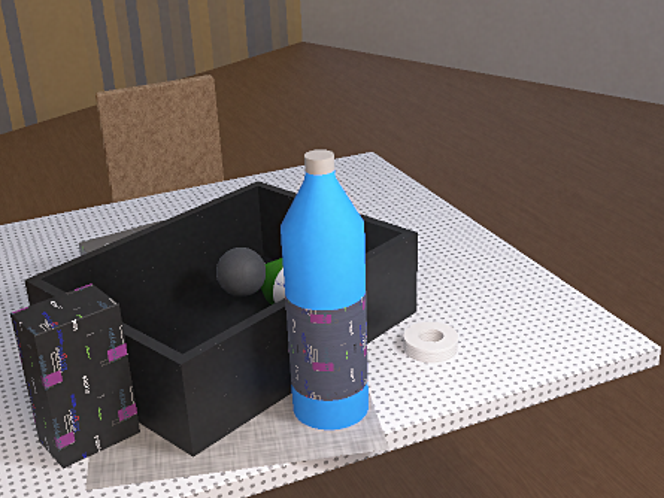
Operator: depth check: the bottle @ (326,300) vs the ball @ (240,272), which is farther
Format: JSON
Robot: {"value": "ball"}
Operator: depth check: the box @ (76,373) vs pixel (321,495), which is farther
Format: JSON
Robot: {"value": "pixel (321,495)"}
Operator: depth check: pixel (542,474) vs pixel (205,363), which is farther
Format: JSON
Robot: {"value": "pixel (542,474)"}
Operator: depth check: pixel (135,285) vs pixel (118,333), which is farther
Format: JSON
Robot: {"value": "pixel (135,285)"}
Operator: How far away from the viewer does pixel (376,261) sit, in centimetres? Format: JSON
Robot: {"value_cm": 115.3}
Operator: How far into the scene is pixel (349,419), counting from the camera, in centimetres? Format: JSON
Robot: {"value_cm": 103.0}
